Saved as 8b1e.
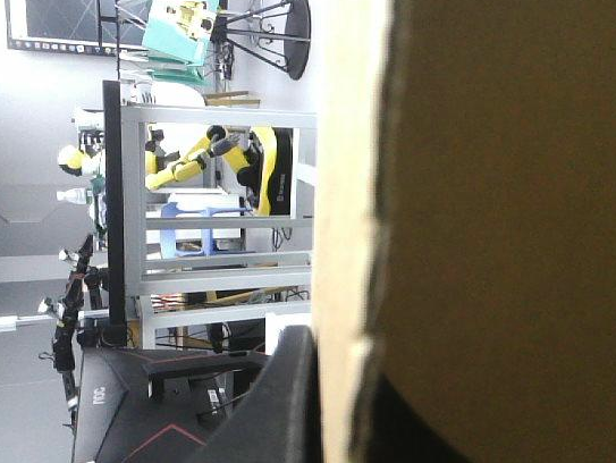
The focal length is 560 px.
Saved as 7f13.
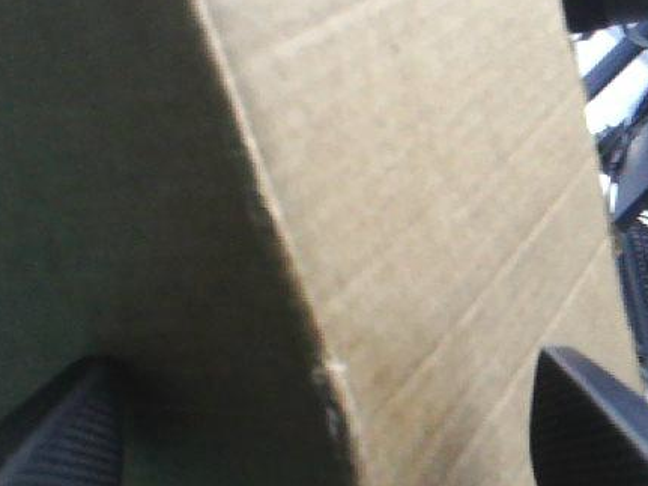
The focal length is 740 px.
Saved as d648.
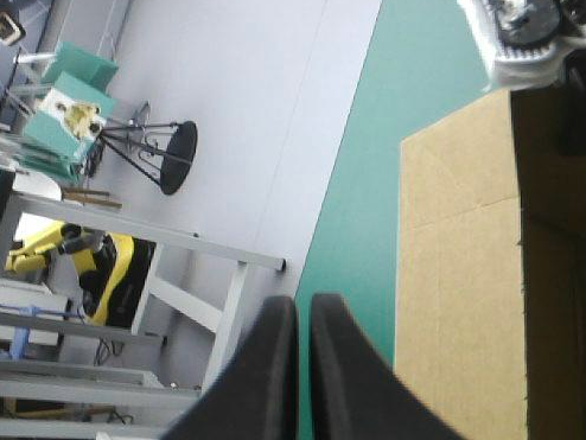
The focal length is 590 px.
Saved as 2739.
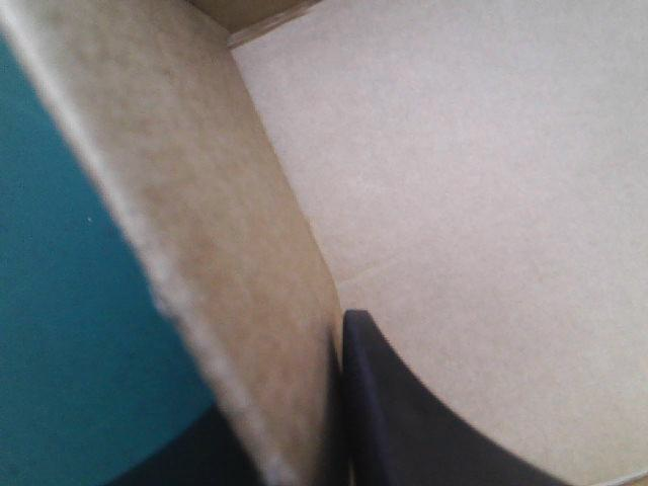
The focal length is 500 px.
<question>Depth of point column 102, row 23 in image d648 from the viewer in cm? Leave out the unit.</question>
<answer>572.3</answer>
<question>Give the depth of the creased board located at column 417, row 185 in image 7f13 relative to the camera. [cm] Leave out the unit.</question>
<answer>12.1</answer>
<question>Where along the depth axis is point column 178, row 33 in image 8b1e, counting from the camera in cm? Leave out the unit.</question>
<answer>312.5</answer>
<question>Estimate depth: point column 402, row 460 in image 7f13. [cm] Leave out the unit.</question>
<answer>11.3</answer>
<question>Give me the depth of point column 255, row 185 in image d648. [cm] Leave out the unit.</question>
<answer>281.9</answer>
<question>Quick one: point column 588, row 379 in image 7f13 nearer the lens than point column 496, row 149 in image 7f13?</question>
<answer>Yep</answer>
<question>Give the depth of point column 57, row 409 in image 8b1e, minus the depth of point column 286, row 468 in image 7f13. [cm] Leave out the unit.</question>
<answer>387.4</answer>
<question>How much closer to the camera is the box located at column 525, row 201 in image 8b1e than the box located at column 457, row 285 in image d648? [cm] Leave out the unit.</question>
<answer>23.1</answer>
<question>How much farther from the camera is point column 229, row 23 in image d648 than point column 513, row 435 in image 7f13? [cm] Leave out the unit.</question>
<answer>347.9</answer>
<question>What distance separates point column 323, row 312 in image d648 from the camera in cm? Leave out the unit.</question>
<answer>10.7</answer>
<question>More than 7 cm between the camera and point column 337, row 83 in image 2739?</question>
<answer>Yep</answer>
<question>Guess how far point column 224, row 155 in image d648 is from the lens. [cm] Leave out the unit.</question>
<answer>318.8</answer>
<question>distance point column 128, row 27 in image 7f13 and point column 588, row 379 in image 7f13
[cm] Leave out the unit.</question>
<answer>7.6</answer>
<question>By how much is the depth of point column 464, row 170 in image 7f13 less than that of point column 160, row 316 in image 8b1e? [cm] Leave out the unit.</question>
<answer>183.6</answer>
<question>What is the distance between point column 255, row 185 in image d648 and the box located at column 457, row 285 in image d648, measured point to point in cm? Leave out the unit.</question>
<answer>253.2</answer>
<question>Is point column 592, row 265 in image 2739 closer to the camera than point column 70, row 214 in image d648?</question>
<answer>Yep</answer>
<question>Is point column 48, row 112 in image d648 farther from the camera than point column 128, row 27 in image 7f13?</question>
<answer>Yep</answer>
